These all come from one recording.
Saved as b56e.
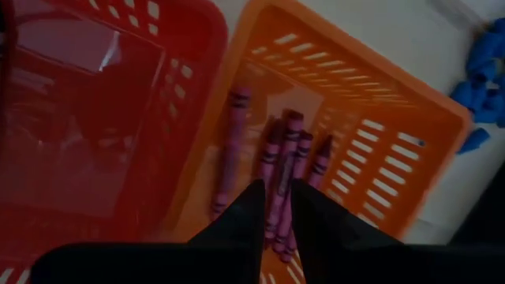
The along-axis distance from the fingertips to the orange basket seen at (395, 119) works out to 35 mm.
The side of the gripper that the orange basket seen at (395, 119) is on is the right.
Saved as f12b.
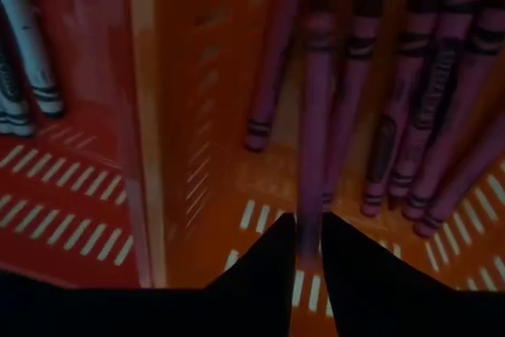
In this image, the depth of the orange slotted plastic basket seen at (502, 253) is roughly 95 mm.
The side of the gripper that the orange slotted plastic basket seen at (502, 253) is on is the right.
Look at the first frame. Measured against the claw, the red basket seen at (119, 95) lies left.
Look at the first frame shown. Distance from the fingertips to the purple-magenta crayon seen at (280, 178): 40 mm.
